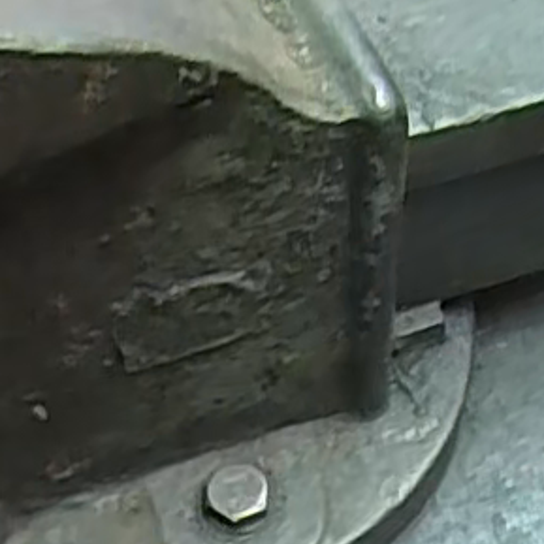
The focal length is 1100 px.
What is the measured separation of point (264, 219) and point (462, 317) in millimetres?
150

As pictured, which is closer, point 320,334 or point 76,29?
point 76,29

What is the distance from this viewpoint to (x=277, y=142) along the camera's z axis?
0.31 m

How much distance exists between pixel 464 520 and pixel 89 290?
190mm

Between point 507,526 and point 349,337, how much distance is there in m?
0.11

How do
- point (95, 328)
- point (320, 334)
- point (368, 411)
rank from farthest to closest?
point (368, 411) → point (320, 334) → point (95, 328)

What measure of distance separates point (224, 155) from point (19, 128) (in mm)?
73

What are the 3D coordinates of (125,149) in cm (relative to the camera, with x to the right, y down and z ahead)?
(-3.7, -3.1, 29.1)

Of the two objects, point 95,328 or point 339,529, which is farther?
point 339,529

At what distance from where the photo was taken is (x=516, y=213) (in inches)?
16.11

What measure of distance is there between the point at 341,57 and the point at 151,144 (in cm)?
6.7

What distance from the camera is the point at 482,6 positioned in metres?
0.40

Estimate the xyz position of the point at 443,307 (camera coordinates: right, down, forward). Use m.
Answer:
(0.070, 0.015, 0.448)

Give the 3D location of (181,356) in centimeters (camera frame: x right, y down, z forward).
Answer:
(-3.0, 2.8, 36.8)

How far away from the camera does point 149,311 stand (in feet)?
1.14

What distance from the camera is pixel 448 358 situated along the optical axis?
44.1 centimetres

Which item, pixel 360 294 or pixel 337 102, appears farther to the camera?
pixel 360 294

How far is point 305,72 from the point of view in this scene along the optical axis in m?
0.33

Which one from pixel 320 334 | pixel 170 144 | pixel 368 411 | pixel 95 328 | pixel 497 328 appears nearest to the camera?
pixel 170 144

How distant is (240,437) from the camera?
41.7cm

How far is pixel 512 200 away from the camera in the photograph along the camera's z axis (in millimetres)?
403

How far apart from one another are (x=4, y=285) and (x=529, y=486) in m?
0.23

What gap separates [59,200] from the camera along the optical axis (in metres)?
0.30
